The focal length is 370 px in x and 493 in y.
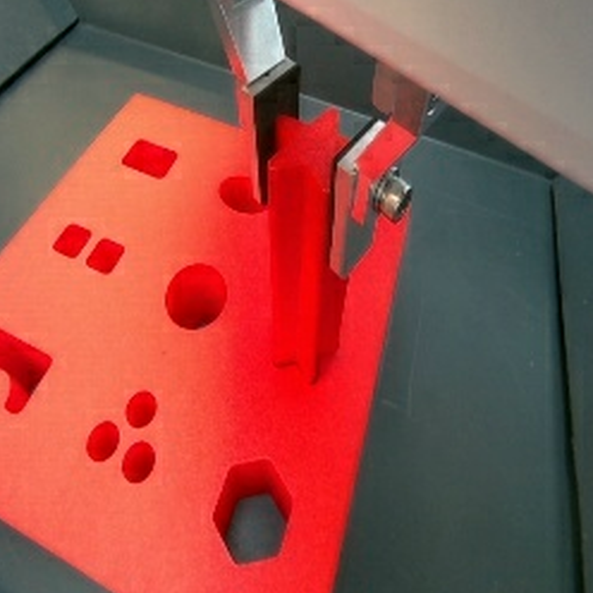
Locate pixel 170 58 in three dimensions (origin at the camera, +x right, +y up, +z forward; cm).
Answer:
(-14.0, 20.0, 41.1)

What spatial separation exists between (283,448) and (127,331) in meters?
0.097

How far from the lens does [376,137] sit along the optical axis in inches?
4.28

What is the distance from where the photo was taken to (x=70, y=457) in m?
0.170

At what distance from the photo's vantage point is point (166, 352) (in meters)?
0.197

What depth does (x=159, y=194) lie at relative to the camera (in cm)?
24.8

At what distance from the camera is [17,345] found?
200 mm

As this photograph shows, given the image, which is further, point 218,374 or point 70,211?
point 70,211

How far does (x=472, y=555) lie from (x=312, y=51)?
1.103ft

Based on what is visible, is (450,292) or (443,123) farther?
(443,123)

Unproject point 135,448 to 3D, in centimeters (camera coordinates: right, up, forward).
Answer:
(-7.7, -5.4, 17.6)

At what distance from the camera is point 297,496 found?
171 mm

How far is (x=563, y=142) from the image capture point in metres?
0.063

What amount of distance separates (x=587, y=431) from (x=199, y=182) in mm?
275

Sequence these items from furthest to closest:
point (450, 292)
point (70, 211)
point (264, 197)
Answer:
point (450, 292) > point (70, 211) > point (264, 197)

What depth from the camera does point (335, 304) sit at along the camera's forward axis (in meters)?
0.163

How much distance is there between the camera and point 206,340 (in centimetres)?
20.2

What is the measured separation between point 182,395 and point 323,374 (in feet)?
0.240

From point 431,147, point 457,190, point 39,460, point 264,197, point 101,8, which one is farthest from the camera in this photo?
point 101,8

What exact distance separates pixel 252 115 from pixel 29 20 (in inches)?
16.39

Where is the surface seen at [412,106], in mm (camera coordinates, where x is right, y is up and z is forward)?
(31, 38, 98)

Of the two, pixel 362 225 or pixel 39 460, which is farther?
pixel 39 460

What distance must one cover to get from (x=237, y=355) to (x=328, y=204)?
0.101 m
